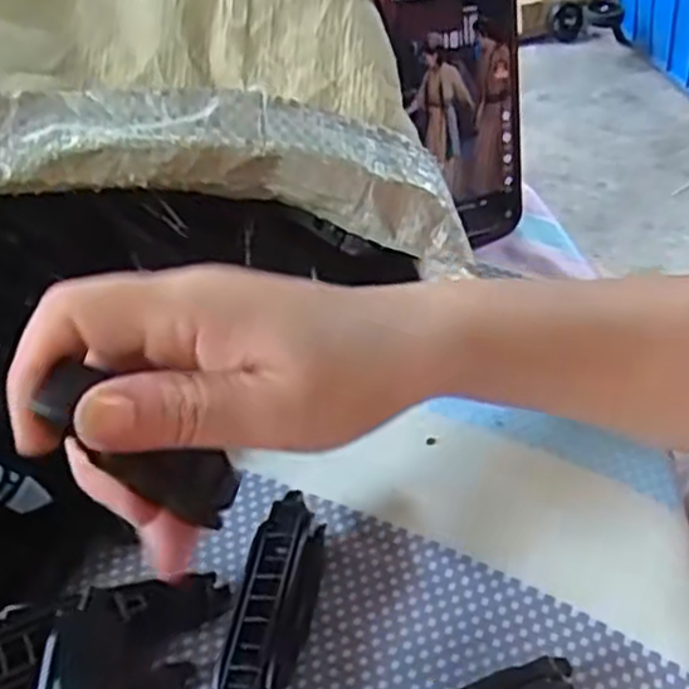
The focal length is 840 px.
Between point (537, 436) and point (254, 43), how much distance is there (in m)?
0.212

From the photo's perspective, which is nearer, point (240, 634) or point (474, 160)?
point (240, 634)

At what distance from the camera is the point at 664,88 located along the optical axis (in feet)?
7.301

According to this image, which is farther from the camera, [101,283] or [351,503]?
[351,503]

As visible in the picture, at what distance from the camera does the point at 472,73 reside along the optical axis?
16.35 inches

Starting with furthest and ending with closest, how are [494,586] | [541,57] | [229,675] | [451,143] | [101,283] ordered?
[541,57]
[451,143]
[494,586]
[229,675]
[101,283]

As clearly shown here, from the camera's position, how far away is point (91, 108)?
0.324m

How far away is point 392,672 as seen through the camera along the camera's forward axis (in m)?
0.292

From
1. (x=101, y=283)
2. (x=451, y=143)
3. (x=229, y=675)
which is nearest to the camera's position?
(x=101, y=283)

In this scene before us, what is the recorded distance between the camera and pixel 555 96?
2308 mm

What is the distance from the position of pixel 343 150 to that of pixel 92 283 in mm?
139

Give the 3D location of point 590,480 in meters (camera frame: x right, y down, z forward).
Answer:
(0.100, 0.055, 0.335)

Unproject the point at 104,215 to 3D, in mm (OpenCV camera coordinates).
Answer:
(-105, -58, 389)

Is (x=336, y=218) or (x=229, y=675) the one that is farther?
(x=336, y=218)

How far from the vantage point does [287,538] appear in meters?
0.307

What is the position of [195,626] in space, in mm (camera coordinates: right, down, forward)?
(-52, 100, 311)

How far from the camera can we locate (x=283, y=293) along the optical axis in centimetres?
24.6

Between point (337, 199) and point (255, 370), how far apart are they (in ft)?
0.423

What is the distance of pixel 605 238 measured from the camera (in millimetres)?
1777

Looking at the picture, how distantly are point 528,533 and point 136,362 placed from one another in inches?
6.56

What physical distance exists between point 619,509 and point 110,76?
0.284m

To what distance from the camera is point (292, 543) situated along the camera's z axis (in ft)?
1.001

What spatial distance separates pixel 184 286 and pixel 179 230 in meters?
0.159
